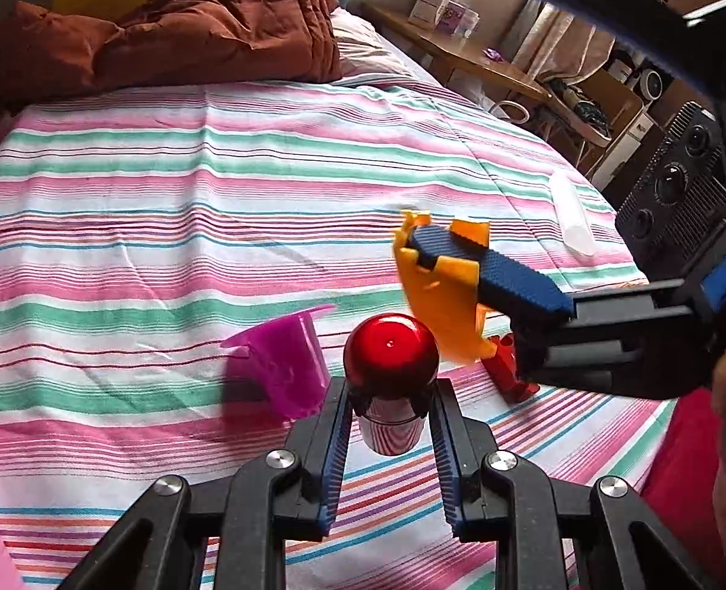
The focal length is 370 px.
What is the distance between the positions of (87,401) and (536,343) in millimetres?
193

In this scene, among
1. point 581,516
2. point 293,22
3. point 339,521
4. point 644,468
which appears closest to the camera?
point 581,516

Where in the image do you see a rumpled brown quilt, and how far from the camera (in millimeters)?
(197,29), 283 millimeters

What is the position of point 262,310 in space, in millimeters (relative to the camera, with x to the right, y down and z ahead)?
(-56, 9, 201)

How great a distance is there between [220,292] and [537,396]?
0.212 meters

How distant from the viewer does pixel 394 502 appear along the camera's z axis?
0.157 metres

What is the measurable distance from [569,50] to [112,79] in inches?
68.06

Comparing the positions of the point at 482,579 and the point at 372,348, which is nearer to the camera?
the point at 372,348

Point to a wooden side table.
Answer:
(470,53)

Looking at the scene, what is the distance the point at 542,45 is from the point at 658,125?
1164 millimetres

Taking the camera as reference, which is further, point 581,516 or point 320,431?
point 320,431

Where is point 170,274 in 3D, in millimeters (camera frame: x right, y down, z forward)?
(-110, -11, 192)

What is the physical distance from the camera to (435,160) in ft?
1.279

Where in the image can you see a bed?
(246,182)

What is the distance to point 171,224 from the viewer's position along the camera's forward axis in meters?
0.214

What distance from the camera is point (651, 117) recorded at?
5.286ft

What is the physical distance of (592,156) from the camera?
167.0 cm

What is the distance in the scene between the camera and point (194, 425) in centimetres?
14.7

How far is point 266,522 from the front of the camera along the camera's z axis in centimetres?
6.0

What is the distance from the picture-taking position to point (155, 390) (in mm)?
150
